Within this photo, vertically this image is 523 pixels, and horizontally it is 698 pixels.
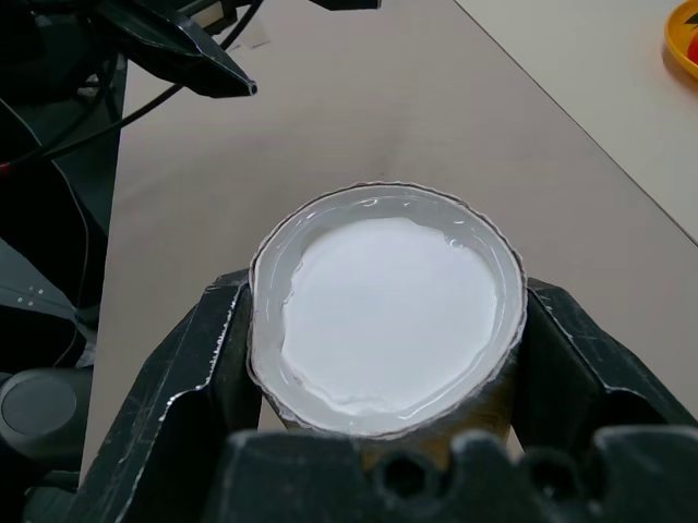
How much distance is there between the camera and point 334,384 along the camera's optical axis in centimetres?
7.6

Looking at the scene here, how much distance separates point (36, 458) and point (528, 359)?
1.466ft

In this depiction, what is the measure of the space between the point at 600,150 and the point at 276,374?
1.137 feet

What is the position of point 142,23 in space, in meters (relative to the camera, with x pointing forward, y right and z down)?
(0.155, -0.073, -0.086)

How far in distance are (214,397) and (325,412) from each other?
1.9cm

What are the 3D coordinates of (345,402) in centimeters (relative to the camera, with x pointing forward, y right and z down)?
(7.2, 0.0, 2.4)

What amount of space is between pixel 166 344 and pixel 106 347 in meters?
0.232

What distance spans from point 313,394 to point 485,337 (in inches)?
1.24

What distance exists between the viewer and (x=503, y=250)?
0.279ft

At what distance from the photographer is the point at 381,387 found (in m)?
0.073

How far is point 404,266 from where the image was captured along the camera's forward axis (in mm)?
89

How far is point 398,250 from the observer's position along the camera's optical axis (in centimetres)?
9.0

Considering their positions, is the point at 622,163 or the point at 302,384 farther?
the point at 622,163

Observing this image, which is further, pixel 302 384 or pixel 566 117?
pixel 566 117

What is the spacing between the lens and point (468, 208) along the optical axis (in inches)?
3.44

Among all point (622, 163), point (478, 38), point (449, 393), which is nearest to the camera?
point (449, 393)

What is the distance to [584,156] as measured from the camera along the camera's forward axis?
1.081ft

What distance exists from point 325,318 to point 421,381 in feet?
0.075

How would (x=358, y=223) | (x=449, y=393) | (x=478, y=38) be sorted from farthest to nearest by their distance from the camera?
(x=478, y=38)
(x=358, y=223)
(x=449, y=393)

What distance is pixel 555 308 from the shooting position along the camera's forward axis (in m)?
0.077

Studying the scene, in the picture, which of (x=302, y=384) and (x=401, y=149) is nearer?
(x=302, y=384)

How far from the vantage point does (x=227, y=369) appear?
2.68 inches

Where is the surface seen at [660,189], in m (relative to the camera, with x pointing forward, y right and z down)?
(0.301, 0.224, -0.051)
